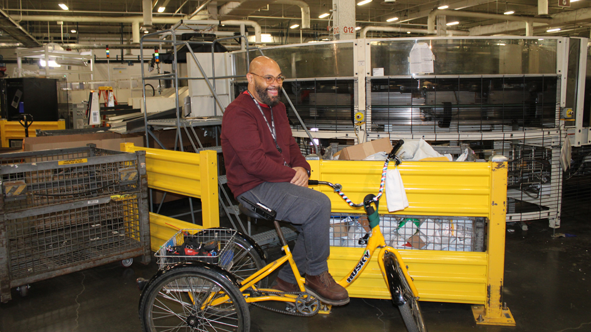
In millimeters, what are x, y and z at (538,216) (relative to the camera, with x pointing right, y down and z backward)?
(2838, 586, -4586)

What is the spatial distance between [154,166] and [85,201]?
733 millimetres

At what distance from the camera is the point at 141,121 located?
16.2 ft

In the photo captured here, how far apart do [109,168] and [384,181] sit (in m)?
2.71

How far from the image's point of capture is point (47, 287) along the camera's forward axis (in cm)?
343

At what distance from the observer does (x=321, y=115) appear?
502cm

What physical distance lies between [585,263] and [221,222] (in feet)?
13.2

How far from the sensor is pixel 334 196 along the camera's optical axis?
281 centimetres

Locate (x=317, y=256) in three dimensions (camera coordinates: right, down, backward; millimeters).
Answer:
(127, 534, -2307)

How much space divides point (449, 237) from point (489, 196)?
43 centimetres

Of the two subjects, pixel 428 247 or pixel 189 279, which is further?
pixel 428 247

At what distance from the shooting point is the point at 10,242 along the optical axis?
319cm

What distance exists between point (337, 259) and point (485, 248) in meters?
1.05

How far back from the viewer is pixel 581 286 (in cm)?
326

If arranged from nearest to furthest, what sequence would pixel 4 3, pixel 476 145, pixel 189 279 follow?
pixel 189 279 → pixel 476 145 → pixel 4 3

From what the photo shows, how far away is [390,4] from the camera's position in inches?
637

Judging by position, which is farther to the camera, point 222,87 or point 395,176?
point 222,87

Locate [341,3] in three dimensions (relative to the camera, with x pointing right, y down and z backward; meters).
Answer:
(0.79, -2.81, -6.77)

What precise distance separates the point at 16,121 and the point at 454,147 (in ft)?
30.7

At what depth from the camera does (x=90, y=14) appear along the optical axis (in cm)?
1598

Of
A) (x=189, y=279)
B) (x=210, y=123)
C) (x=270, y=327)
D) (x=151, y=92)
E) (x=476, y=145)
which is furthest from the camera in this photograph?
(x=151, y=92)

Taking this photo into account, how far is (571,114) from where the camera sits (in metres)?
4.55

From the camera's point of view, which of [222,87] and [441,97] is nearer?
[441,97]
